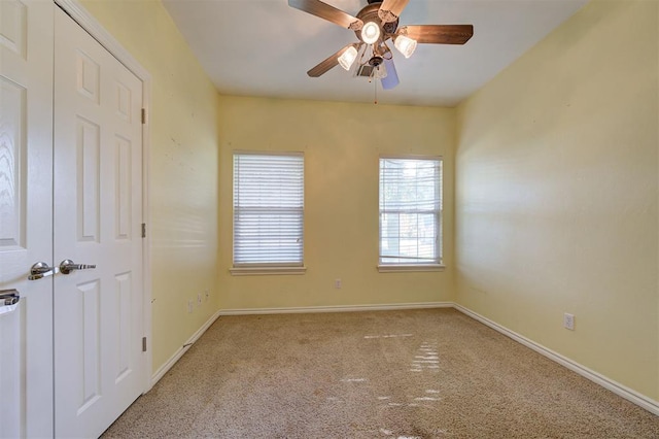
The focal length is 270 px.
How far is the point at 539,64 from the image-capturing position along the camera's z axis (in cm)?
243

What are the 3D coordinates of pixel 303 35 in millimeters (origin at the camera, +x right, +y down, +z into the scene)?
(-219, -1536, 2293)

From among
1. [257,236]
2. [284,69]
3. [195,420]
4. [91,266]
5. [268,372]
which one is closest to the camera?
[91,266]

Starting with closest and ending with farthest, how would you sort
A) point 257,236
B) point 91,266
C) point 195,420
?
point 91,266 < point 195,420 < point 257,236

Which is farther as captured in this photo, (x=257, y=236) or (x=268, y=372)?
(x=257, y=236)

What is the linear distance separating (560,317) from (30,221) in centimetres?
335

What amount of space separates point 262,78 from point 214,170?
116cm

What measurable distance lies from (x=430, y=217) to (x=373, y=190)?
0.90 metres

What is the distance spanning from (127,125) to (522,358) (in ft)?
11.1

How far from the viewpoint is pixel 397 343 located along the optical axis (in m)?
2.57

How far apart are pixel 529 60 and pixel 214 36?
9.25ft

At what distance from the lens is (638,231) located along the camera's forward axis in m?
1.71

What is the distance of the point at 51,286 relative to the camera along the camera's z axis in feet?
3.82

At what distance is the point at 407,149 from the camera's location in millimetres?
3654

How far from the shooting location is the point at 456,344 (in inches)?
100

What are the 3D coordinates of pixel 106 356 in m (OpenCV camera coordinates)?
(-1.20, 0.73, 1.48)

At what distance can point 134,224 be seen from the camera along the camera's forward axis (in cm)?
170

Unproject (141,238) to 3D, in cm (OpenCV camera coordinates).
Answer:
(-121, 12, 176)

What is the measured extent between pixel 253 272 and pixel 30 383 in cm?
235

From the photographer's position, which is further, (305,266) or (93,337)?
(305,266)

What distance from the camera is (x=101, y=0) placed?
142 centimetres

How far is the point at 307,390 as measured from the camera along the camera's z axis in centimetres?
184

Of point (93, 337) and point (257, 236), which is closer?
point (93, 337)
